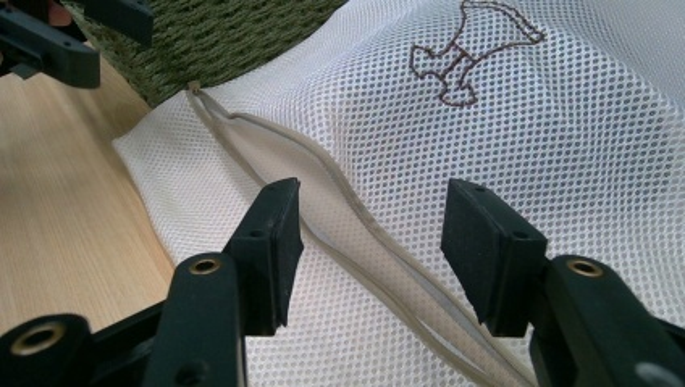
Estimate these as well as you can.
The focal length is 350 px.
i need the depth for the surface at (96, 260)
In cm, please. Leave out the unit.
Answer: 23.6
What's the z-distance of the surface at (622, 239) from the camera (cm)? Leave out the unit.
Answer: 18.7
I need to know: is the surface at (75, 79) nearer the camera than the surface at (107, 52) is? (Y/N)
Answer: Y
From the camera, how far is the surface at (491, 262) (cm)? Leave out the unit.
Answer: 7.7
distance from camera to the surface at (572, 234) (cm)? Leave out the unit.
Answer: 18.8
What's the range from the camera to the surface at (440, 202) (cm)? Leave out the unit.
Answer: 18.7
